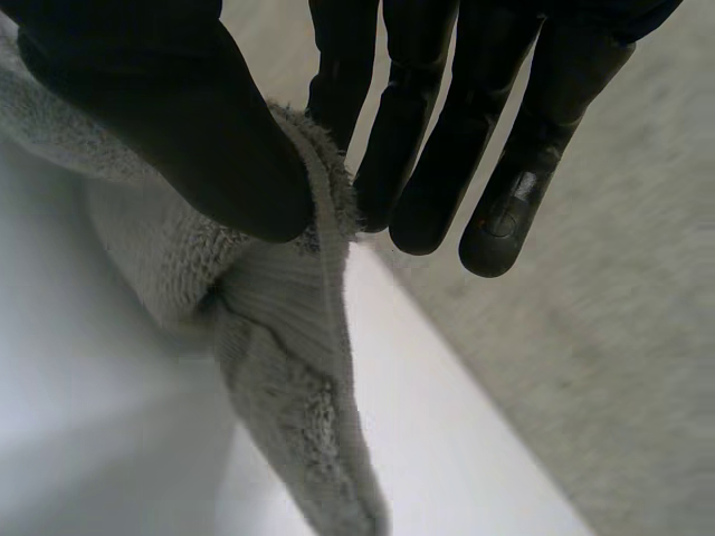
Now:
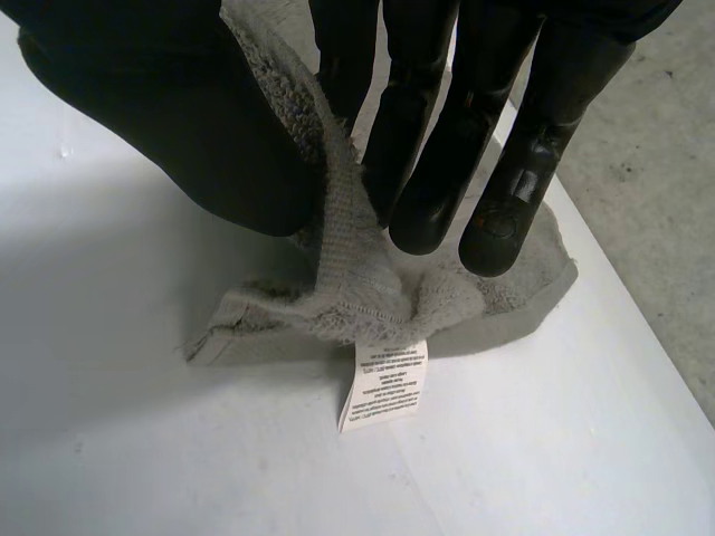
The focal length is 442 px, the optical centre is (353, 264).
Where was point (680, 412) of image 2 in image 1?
[531, 498]
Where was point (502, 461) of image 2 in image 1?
out of view
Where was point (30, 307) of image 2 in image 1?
out of view
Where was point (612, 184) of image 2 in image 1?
[452, 300]
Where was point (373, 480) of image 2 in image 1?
out of view
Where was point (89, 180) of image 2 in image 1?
out of view
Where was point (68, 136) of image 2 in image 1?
out of view
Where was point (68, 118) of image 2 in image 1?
out of view
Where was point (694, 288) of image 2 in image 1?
[528, 381]
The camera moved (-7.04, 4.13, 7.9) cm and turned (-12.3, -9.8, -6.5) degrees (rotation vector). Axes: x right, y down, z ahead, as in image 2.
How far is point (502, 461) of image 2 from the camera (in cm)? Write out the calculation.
Same point in image 1: out of view, so can't triangulate
Depth by eye ≈ 21.5 cm
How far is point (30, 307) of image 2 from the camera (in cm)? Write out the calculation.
Same point in image 1: out of view, so can't triangulate
Depth by eye ≈ 11.1 cm
